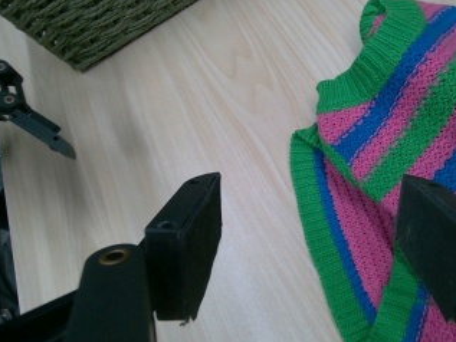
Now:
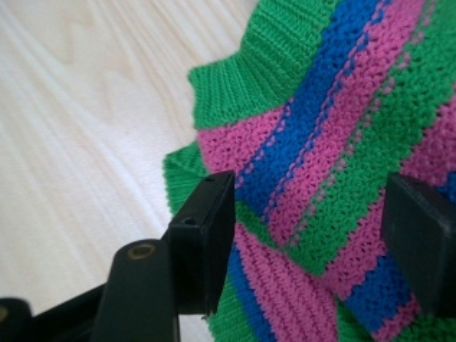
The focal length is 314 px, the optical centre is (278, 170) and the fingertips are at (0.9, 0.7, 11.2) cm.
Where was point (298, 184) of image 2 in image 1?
[373, 147]
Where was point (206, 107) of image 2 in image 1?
[324, 101]
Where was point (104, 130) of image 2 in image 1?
[250, 117]
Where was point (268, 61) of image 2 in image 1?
[368, 70]
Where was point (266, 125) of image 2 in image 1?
[358, 113]
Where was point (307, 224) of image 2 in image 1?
[376, 170]
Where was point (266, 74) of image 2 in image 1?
[365, 79]
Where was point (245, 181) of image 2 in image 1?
[341, 142]
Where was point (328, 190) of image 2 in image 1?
[392, 150]
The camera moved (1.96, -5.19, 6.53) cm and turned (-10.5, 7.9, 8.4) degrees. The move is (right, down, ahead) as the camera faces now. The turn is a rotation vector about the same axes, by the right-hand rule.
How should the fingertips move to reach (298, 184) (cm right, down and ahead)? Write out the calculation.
Same point in image 1: (373, 147)
Lens distortion: small
With the camera's turn undone = (373, 147) rotated by (10.5, -7.9, -8.4) degrees = (321, 79)
Shift in y = 79 - 184 = -105 px
Pixels from centre = 79 - 170 = -91 px
Depth = (focal length · move down - pixels from centre · move ahead) / shift = (314 · (-5.19) - (-91) · 6.53) / (-105) = (-1629.66 - (-594.23)) / (-105) = -1035.43 / (-105) = 9.9 cm
Right of the camera = (x - centre x) · depth / focal length = (298 - 278) · 9.9 / 314 = 0.6 cm
Down from the camera = (y - centre y) · depth / focal length = (184 - 170) · 9.9 / 314 = 0.4 cm
From the fingertips = (right, down, depth) - fingertips = (0.6, 0.4, 9.9) - (0.9, 0.7, 11.2) = (-0.3, -0.3, -1.3) cm
If I closed now, would that point be between the fingertips? yes
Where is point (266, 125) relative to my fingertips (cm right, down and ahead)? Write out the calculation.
Same point in image 1: (358, 113)
Lens distortion: small
With the camera's turn undone = (358, 113) rotated by (10.5, -7.9, -8.4) degrees = (303, 45)
Shift in y = 45 - 125 = -80 px
Pixels from centre = 45 - 170 = -125 px
Depth = (focal length · move down - pixels from centre · move ahead) / shift = (314 · (-5.19) - (-125) · 6.53) / (-80) = (-1629.66 - (-816.25)) / (-80) = -813.41 / (-80) = 10.2 cm
Right of the camera = (x - centre x) · depth / focal length = (266 - 278) · 10.2 / 314 = -0.4 cm
Down from the camera = (y - centre y) · depth / focal length = (125 - 170) · 10.2 / 314 = -1.5 cm
From the fingertips = (right, down, depth) - fingertips = (-0.4, -1.5, 10.2) - (0.9, 0.7, 11.2) = (-1.3, -2.2, -1.0) cm
If I closed now, would that point be between the fingertips? no
